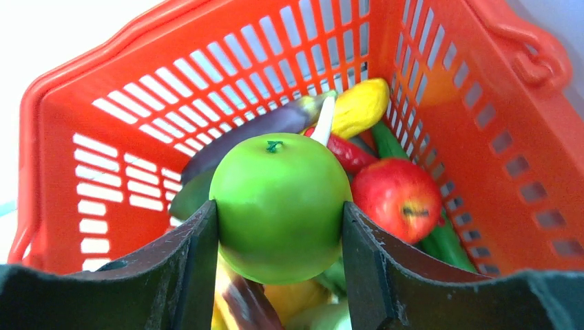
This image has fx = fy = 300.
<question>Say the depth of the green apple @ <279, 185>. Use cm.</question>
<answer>12.6 cm</answer>
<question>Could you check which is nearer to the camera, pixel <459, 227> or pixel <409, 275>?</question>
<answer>Pixel <409, 275></answer>
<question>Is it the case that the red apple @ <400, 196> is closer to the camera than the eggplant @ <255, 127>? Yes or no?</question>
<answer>Yes</answer>
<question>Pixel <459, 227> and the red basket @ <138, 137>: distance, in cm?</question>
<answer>32.4 cm</answer>
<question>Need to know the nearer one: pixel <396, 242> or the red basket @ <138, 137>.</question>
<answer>Pixel <396, 242></answer>
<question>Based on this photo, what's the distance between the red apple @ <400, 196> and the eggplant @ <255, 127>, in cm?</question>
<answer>16.6 cm</answer>
